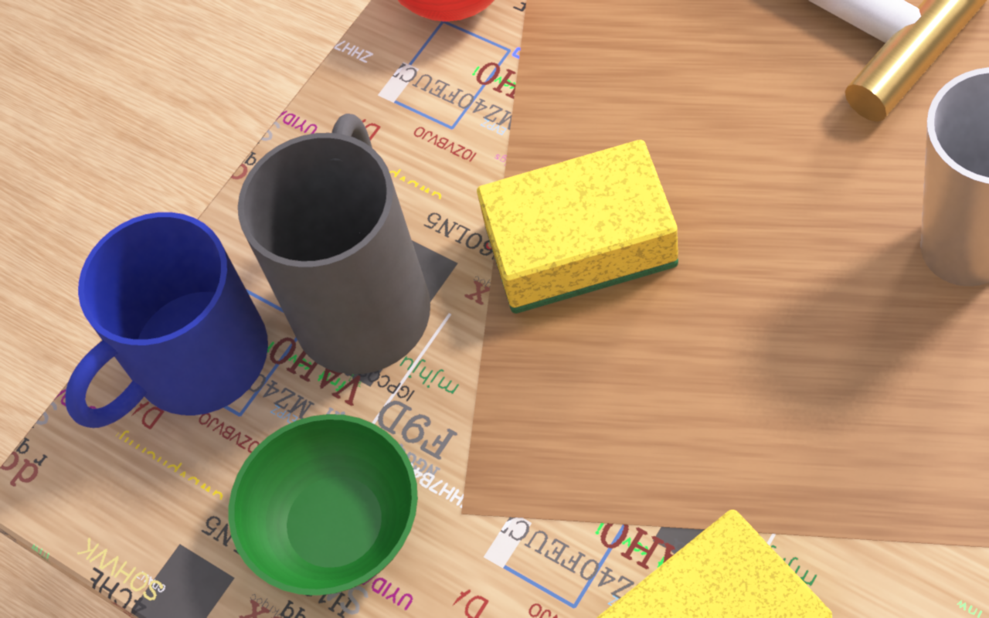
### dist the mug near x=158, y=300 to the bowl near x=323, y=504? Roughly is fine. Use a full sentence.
The straight-line distance between the mug near x=158, y=300 and the bowl near x=323, y=504 is 154 millimetres.

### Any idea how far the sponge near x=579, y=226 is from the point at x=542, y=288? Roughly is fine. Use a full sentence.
The estimated distance from the point at x=542, y=288 to the sponge near x=579, y=226 is 38 millimetres.

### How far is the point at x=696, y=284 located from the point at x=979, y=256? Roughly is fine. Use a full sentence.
A straight line from the point at x=696, y=284 to the point at x=979, y=256 would be 144 millimetres long.

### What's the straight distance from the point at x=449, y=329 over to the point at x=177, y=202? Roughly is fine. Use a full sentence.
The direct distance between the point at x=449, y=329 and the point at x=177, y=202 works out to 1039 millimetres.

